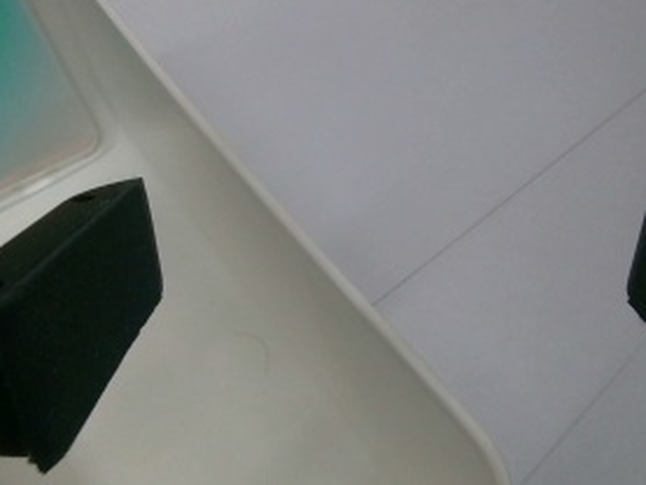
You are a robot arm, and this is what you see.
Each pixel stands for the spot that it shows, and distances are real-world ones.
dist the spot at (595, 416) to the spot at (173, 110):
20.2 cm
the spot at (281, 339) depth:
21.1 cm
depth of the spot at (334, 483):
18.8 cm
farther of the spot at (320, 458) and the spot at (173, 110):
the spot at (320, 458)
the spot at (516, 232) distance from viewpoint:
24.7 cm
